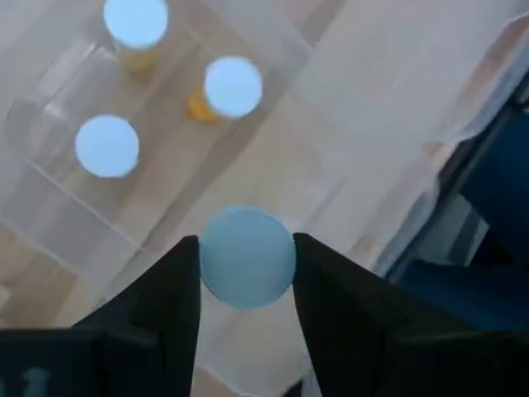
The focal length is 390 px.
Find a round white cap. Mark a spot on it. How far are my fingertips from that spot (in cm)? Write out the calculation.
Where the fingertips would meet: pixel (244, 253), depth ≈ 11.0 cm
Round white cap: pixel (107, 138), depth ≈ 16.5 cm
Ahead = object depth - fingertip depth = 16.5 - 11.0 = 5.5 cm
Right of the fingertips ≈ -5.3 cm
Down from the fingertips ≈ -3.9 cm
Distance = sqrt(ahead^2 + right^2 + down^2) = sqrt(5.5^2 + (-5.3)^2 + (-3.9)^2) = 8.6 cm
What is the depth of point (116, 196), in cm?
23.1
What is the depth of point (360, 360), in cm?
6.5
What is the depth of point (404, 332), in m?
0.06
